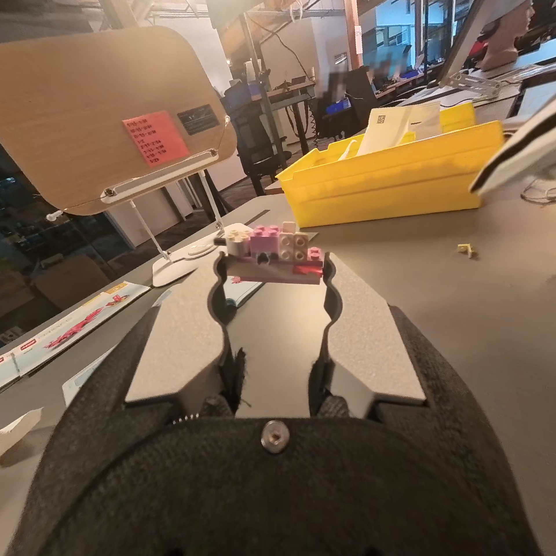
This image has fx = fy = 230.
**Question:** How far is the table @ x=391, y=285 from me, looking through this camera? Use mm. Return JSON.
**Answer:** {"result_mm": 243}

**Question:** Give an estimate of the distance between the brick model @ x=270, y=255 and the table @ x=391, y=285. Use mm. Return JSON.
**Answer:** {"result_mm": 169}

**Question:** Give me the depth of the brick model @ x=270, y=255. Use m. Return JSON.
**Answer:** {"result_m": 0.128}

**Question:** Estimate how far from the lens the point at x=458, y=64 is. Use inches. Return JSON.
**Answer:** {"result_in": 31.5}

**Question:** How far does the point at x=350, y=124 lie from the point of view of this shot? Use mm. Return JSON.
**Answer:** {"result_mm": 3384}

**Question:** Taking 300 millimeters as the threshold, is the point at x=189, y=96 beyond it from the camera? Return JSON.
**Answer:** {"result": true}

